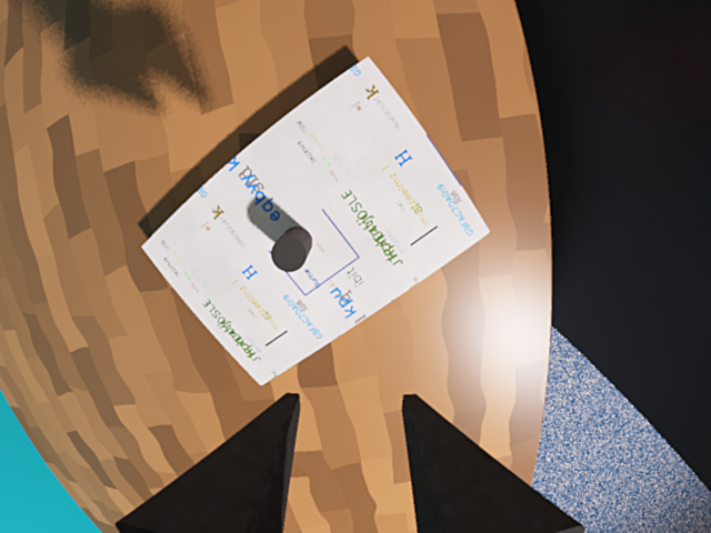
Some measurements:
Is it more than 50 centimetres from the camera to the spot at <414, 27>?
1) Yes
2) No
2
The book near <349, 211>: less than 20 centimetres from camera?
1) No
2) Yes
1
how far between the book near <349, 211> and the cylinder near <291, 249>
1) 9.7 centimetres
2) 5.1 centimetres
2
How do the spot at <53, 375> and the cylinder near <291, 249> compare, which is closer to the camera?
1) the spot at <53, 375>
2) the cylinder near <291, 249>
2
